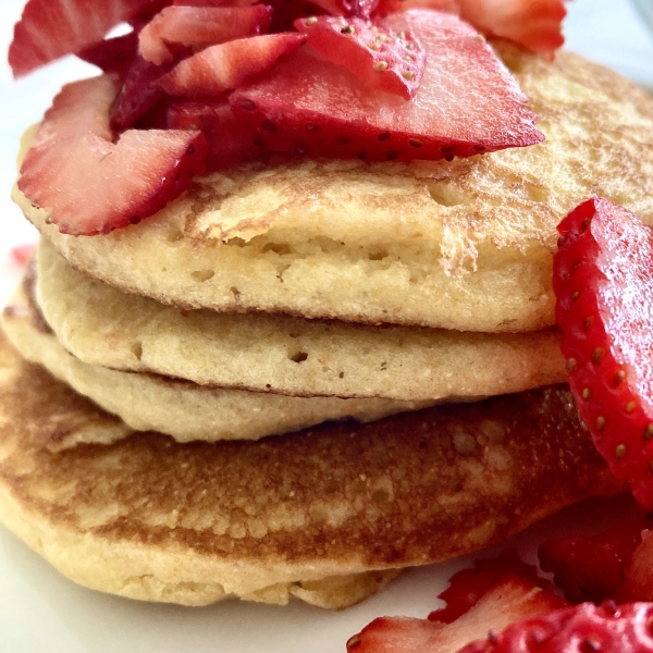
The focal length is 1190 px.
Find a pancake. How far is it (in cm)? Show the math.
Position in the image: (285, 346)
Endpoints: (46, 316), (564, 377)
Apparent size = sqrt((564 - 46)^2 + (377 - 316)^2) = 522 px
Actual size: about 8.0 cm
Depth = focal length * actual size / apparent size = 1190 * 8.0 / 522 = 18.2 cm
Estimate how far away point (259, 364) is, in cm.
18.1
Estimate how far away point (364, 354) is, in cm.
18.0
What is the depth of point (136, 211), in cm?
17.5
